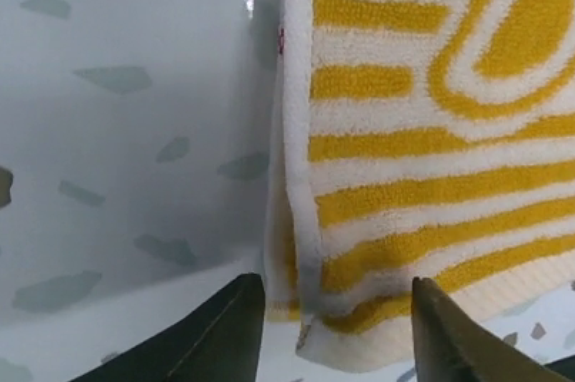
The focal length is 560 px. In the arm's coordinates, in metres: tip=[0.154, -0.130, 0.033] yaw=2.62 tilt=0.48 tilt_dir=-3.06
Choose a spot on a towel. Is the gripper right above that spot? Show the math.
Towel: at (548, 46)
Going straight down, the gripper lands at: (326, 268)
Error right in the image ≈ 0.067 m
Error up in the image ≈ 0.054 m
Image right, in the arm's axes = (cos(yaw), sin(yaw)) = (cos(2.62), sin(2.62)) = (-0.867, 0.498)
Image up, in the arm's axes = (-sin(yaw), cos(yaw)) = (-0.498, -0.867)
Move = error right × image right + error up × image up = 0.067 × (-0.867, 0.498) + 0.054 × (-0.498, -0.867) = (-0.085, -0.013) m
New position = tip + move = (0.154, -0.130) + (-0.085, -0.013) = (0.069, -0.143) m
Distance to move = √((-0.085)² + (-0.013)²) = 0.086 m
Lined up (within 0.02 m)? 0.086 ≥ 0.02, so no
